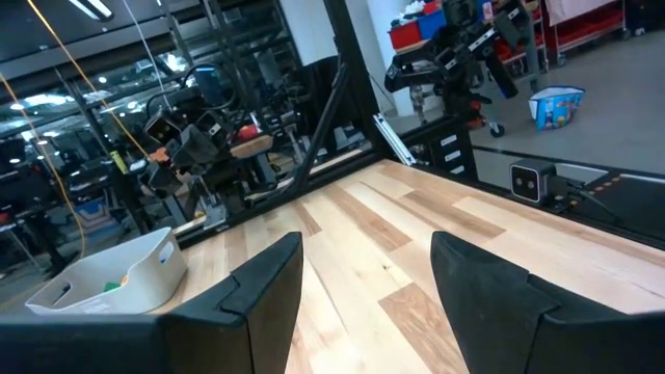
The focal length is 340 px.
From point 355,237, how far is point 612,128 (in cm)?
208.3

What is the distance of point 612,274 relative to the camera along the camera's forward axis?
0.252 m

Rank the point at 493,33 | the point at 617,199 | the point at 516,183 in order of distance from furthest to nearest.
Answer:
the point at 493,33 > the point at 516,183 > the point at 617,199

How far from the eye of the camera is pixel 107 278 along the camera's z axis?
53.3cm

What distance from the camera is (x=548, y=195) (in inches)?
14.00

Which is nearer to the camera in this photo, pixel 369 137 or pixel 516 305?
pixel 516 305

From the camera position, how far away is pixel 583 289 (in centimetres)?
25.0

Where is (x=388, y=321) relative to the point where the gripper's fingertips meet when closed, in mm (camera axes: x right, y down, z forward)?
(35, 93, 177)

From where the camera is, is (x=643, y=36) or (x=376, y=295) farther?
(x=643, y=36)

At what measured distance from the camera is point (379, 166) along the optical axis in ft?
1.945

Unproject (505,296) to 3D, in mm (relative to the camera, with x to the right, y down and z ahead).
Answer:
(34, 21, 67)

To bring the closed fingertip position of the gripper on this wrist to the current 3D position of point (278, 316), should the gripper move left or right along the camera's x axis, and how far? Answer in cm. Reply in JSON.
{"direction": "left", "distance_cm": 2.3}

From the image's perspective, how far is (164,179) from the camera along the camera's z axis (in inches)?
22.35

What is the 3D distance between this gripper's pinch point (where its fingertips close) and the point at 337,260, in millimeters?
286

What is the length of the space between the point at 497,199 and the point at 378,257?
153 mm

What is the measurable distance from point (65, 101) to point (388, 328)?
3442 millimetres

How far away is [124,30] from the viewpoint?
2566 mm

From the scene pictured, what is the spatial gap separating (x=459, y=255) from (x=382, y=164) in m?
0.514

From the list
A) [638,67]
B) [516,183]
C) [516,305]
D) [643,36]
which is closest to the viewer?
[516,305]

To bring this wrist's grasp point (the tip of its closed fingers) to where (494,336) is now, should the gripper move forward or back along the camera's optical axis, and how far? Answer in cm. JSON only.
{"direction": "back", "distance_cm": 3.8}

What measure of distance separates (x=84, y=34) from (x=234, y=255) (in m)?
2.991

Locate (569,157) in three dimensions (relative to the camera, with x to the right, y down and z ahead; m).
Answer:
(1.202, -0.167, 1.711)

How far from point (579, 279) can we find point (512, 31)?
0.475 meters

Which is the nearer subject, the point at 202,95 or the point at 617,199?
the point at 617,199

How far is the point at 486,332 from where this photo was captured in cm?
7.4

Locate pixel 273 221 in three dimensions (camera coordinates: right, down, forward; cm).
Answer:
(-10.0, 5.1, 54.1)

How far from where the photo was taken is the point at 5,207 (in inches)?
114.71
